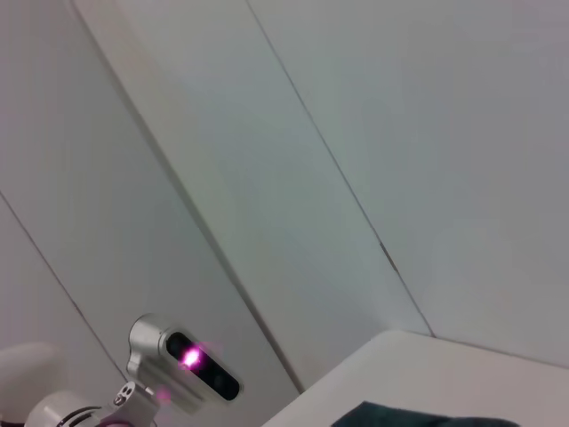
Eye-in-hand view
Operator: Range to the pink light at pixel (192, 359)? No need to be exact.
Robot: 40 centimeters
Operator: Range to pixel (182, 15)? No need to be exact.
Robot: 77 centimeters
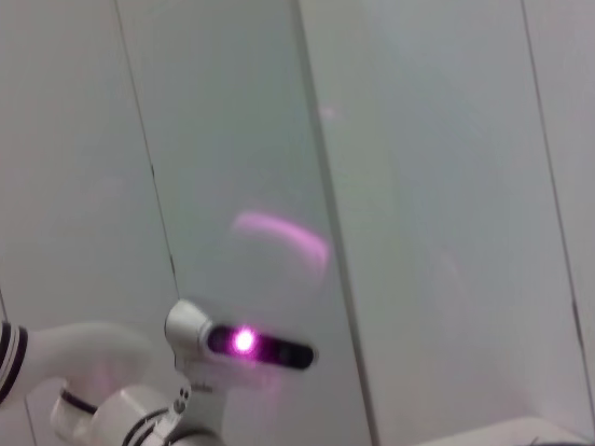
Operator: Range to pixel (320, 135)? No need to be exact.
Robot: 143 centimeters
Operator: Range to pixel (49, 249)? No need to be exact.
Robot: 142 centimeters
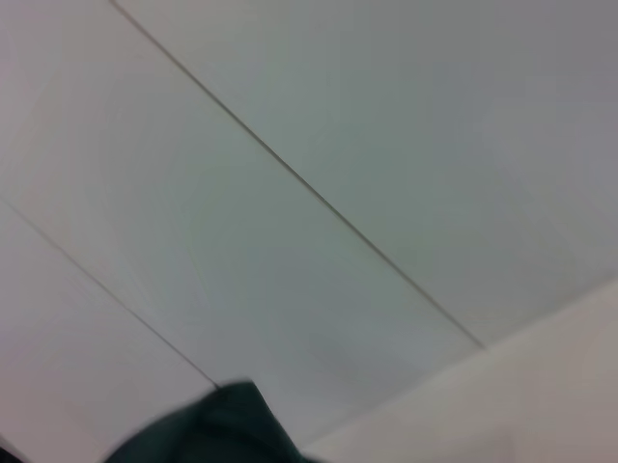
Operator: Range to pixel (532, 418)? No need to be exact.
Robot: 41 centimeters
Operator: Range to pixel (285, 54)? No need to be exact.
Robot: 51 centimeters
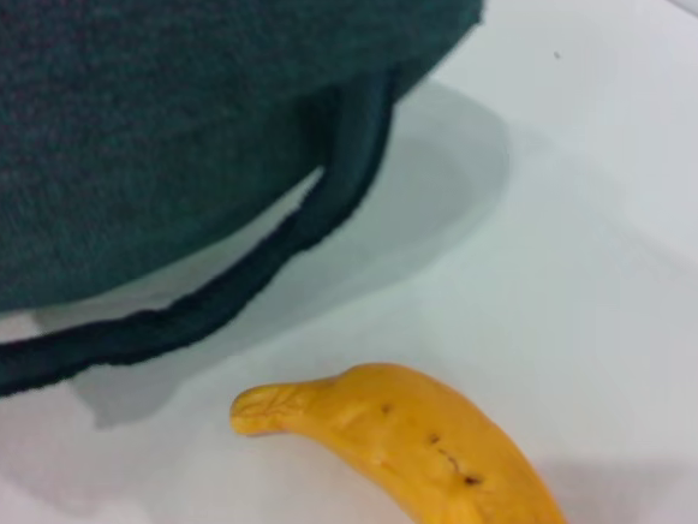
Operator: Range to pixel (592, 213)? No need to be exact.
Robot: 28 centimeters
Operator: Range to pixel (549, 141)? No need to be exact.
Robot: 30 centimeters
